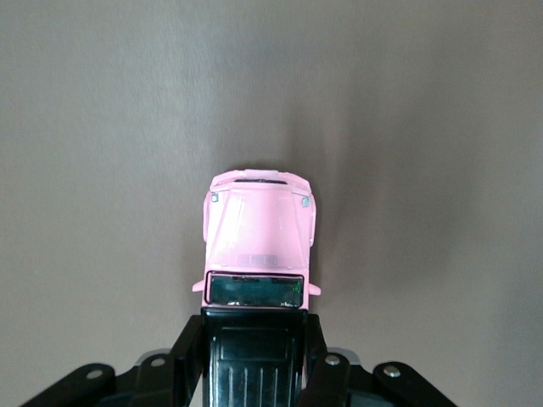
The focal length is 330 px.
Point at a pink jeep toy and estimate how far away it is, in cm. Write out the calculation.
Position in the image: (259, 211)
Edge pixels: (256, 307), (259, 170)
Span in the image = sqrt((259 - 256)^2 + (307 - 170)^2) = 137 px
Actual span: about 5.9 cm
Depth = focal length * actual span / span in the image = 330 * 5.9 / 137 = 14.2 cm
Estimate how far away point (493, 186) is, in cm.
17.5
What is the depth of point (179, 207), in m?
0.174
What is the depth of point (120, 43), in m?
0.154
